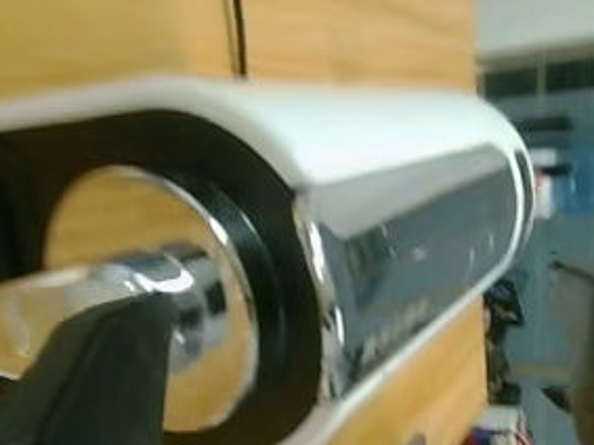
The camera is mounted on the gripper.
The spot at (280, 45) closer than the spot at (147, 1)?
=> no
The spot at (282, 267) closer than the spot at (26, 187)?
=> yes
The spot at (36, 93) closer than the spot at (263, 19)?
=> yes
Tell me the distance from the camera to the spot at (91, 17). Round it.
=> 36cm.
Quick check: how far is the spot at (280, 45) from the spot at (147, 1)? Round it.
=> About 14cm, straight-line.
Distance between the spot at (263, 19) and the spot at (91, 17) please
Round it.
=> About 16cm apart.
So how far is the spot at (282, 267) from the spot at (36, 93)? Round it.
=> Roughly 23cm in a straight line.
